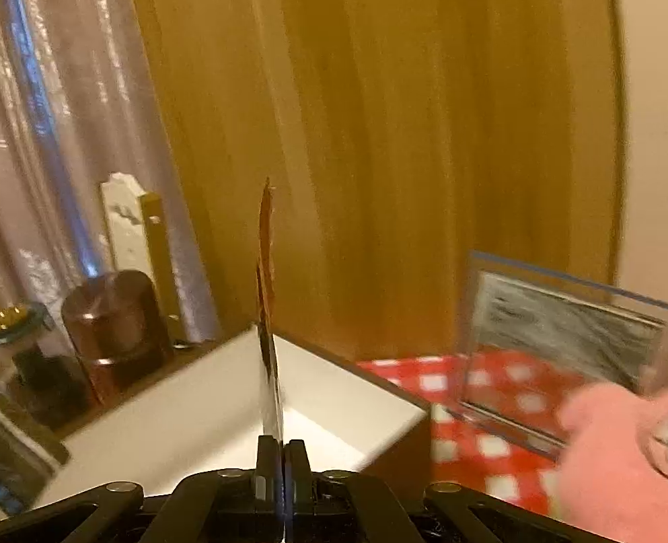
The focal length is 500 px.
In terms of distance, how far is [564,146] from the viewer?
19.31 inches

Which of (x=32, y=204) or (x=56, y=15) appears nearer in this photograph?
(x=56, y=15)

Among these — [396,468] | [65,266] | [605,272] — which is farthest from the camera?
[65,266]

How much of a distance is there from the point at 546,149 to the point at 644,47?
0.527ft

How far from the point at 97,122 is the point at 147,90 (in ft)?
0.692

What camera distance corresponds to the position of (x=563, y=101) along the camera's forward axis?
470 mm

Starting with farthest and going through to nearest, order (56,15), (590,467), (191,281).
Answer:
1. (56,15)
2. (191,281)
3. (590,467)

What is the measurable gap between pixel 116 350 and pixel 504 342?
393 millimetres

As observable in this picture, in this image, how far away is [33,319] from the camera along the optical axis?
1.753 ft

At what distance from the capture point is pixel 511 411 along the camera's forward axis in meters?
0.472

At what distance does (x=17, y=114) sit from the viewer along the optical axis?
1352 millimetres

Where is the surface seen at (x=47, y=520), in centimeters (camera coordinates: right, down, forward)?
(-4.8, 4.1, 6.7)

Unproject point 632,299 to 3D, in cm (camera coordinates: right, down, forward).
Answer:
(25.8, 1.6, 37.8)

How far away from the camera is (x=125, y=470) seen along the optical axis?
457 mm

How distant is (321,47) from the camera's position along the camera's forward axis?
475mm

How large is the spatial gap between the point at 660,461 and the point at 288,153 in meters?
0.449

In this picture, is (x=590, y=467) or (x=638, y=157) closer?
(x=590, y=467)

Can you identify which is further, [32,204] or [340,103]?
[32,204]

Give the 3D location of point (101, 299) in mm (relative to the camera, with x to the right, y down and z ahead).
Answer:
(-242, 26, 489)

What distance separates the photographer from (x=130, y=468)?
18.17 inches

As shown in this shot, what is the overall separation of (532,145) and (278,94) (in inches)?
10.63

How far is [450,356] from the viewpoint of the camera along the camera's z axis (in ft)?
2.023

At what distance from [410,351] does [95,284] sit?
0.387 m
